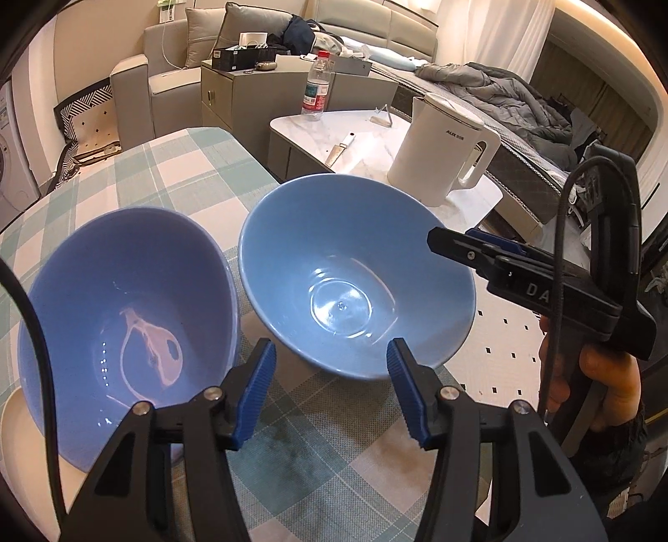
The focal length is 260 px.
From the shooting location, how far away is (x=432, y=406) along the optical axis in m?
0.069

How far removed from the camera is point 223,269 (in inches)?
5.09

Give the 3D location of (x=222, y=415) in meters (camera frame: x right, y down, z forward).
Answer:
(-0.034, 0.043, 0.066)

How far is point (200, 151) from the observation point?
1.089 feet

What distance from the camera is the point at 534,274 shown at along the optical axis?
10.0 cm

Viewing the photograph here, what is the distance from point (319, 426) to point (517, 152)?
137.3cm

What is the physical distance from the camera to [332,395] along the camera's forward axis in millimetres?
190

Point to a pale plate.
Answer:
(12, 421)

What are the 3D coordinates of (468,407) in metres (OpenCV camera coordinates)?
(0.043, 0.041, 0.065)

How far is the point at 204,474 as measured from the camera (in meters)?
0.041

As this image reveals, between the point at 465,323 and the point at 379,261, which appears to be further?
the point at 379,261

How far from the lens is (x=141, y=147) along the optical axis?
0.316 meters

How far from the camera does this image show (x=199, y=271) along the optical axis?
147 mm

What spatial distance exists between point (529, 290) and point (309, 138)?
0.623 metres

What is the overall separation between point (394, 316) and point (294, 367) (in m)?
0.094

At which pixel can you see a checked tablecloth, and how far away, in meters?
(201, 166), 0.310 meters

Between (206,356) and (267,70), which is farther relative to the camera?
(267,70)

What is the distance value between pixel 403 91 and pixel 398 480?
5.379 ft

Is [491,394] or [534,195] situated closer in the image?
[491,394]
